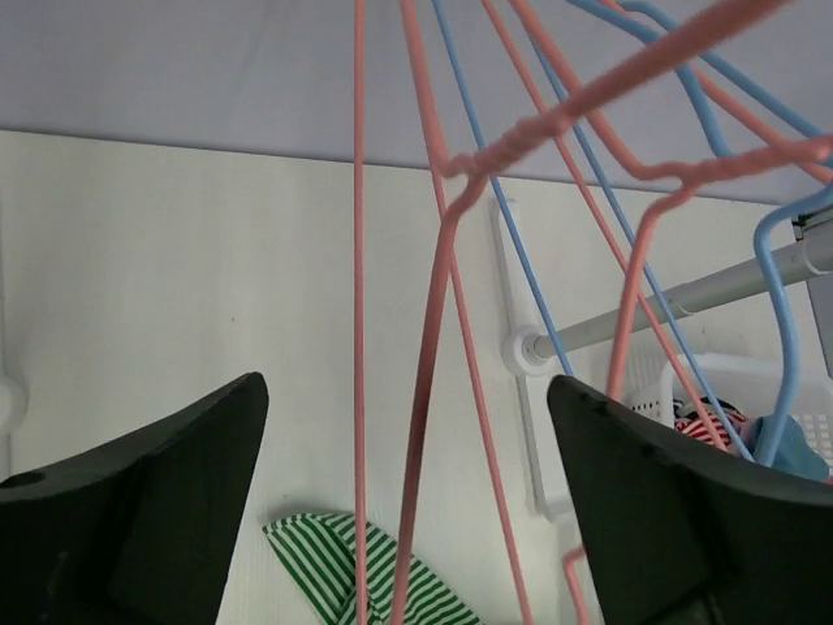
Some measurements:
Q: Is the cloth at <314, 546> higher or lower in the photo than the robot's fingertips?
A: lower
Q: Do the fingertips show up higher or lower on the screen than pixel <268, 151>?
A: lower
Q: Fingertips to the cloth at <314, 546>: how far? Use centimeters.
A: 37.8
